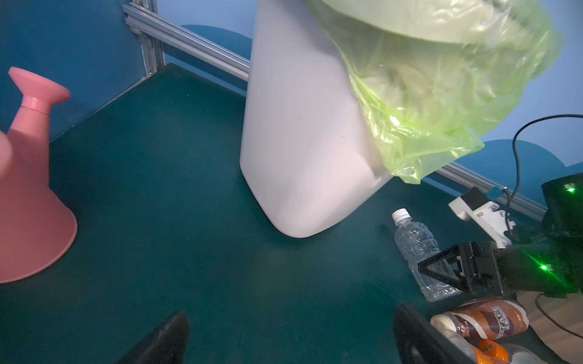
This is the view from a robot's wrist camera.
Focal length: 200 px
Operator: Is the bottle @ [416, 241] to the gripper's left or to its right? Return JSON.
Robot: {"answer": "right"}
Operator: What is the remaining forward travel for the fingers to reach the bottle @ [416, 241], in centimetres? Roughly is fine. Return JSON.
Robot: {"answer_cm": 23}
